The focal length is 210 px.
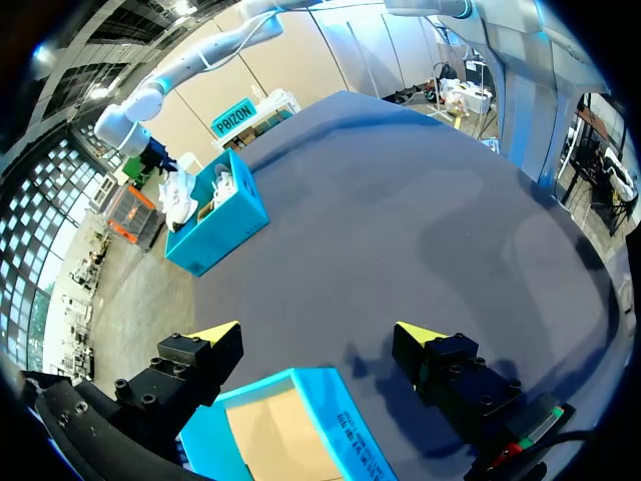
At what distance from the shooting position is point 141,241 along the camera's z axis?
2.770 meters

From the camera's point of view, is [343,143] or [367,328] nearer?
[367,328]

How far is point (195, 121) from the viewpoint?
1.813 meters

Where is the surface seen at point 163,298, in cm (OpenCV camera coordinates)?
(-188.0, 63.7, 201.2)

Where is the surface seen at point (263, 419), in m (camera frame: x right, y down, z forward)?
(-0.108, 0.342, 0.302)

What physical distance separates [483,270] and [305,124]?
34.39 inches

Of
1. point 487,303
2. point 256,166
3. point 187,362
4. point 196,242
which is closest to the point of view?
point 187,362

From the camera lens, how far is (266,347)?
15.50 inches

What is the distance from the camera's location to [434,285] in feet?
1.076

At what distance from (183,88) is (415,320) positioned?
2.681 metres

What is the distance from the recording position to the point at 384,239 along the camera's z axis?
16.31 inches

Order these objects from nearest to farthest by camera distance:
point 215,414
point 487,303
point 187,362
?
point 187,362 < point 487,303 < point 215,414

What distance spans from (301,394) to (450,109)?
8.526 feet

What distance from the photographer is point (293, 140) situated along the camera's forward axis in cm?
79.3

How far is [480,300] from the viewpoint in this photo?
0.906 feet

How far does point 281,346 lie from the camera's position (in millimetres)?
383

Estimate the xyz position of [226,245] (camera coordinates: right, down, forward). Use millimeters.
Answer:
(-262, -2, 566)

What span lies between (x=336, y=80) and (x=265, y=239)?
216.8 centimetres

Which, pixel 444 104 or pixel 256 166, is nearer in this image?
pixel 256 166

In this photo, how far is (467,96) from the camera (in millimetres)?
1415

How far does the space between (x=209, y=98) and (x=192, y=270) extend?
7.073 feet

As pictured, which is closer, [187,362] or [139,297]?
[187,362]

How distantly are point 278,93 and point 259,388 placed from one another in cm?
194.9
